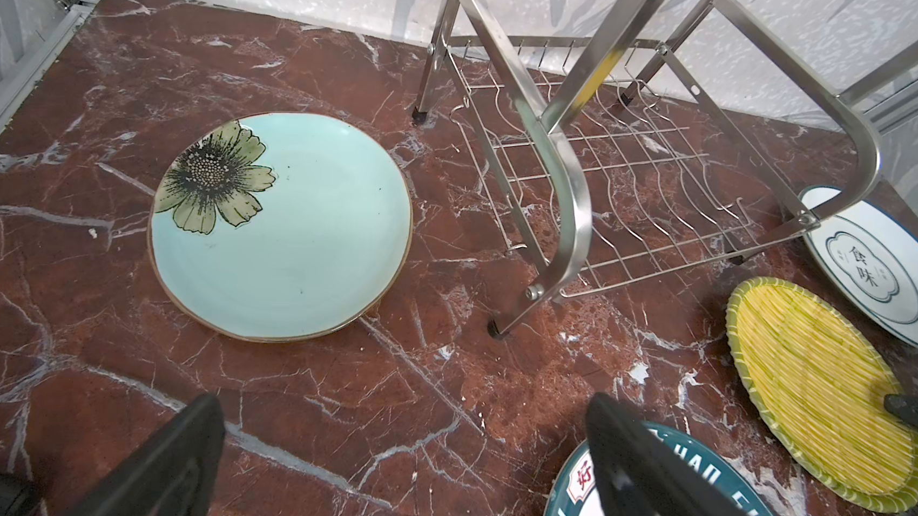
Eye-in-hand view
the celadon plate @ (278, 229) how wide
19.6 centimetres
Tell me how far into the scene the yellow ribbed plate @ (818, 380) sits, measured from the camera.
34.4 centimetres
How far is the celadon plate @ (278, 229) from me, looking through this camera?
29.9 centimetres
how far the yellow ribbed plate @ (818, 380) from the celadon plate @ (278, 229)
51.6 centimetres
